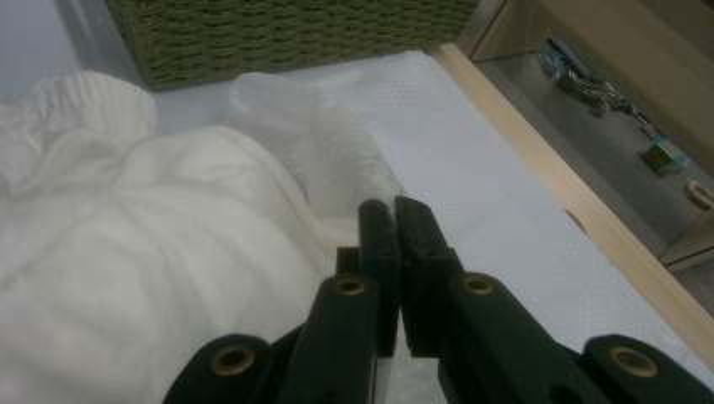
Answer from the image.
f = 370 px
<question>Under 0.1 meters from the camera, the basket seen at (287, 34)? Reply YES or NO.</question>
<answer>NO</answer>
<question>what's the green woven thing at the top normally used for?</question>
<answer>it's normally used for holding or storing things.</answer>
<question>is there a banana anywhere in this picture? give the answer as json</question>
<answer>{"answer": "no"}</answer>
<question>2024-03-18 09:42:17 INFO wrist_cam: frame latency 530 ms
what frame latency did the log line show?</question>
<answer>530 ms</answer>
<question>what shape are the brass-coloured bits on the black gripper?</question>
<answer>they're round, like little rings.</answer>
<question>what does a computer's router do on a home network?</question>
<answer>it passes data between the devices at home and the internet.</answer>
